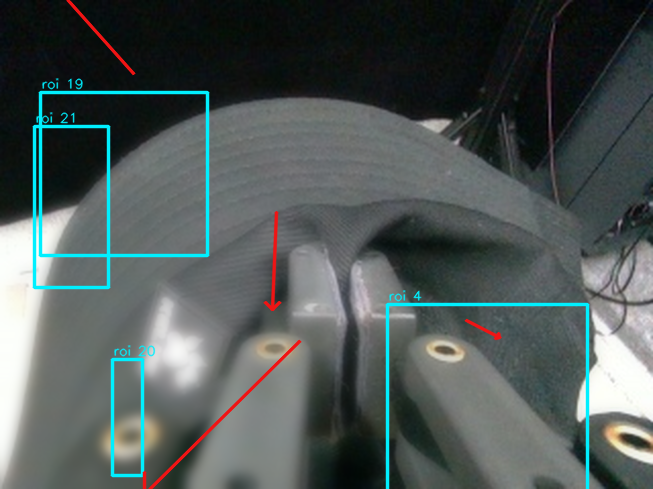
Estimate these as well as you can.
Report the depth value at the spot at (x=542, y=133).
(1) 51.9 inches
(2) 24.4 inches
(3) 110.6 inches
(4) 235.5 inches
1
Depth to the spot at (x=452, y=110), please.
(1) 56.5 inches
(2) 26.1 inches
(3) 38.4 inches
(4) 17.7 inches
1
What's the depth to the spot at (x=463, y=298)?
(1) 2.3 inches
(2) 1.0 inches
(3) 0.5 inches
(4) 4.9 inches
4
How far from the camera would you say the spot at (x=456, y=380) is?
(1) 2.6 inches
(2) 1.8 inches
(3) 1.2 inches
1
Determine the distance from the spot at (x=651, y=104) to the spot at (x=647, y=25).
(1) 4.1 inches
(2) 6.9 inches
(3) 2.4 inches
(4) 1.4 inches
2
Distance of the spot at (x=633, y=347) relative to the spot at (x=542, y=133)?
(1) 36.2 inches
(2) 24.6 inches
2
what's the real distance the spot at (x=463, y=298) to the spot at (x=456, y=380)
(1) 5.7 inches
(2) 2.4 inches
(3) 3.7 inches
2
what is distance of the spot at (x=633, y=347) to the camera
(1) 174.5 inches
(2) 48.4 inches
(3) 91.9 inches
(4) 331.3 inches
2
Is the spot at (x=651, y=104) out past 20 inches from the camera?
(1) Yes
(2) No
1
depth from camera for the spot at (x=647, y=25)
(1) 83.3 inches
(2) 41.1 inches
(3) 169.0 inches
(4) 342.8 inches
2
